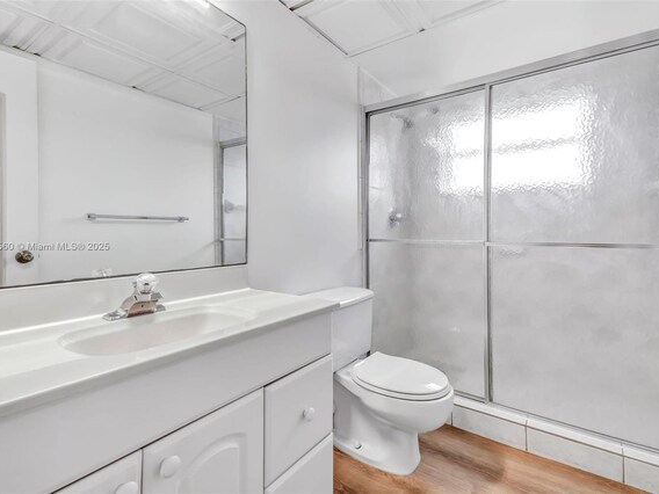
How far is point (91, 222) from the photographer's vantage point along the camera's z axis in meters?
1.01

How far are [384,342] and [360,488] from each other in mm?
895

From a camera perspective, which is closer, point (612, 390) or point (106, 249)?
point (106, 249)

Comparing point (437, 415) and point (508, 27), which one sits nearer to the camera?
point (437, 415)

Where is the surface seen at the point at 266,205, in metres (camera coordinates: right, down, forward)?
(-0.28, -0.18, 1.56)

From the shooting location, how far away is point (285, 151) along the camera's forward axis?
1666mm

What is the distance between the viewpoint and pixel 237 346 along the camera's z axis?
825mm

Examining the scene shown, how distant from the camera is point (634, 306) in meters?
1.51

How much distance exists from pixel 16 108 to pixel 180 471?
957mm

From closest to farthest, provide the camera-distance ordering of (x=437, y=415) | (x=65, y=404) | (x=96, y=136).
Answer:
(x=65, y=404) → (x=96, y=136) → (x=437, y=415)

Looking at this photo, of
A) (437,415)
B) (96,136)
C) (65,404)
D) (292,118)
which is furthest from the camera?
(292,118)

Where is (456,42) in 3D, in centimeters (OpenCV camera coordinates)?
(70, -113, 192)

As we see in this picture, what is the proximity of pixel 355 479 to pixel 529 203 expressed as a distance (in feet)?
5.02

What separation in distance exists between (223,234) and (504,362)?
155cm

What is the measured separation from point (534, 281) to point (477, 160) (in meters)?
0.69

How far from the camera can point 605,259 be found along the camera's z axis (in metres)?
1.56

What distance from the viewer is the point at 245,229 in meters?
1.47

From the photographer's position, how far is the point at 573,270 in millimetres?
1639

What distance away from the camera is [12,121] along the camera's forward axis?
877 millimetres

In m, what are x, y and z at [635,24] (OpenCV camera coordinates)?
(1.50, -1.09, 1.70)

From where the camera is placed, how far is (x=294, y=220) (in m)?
1.71

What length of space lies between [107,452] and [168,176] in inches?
34.9
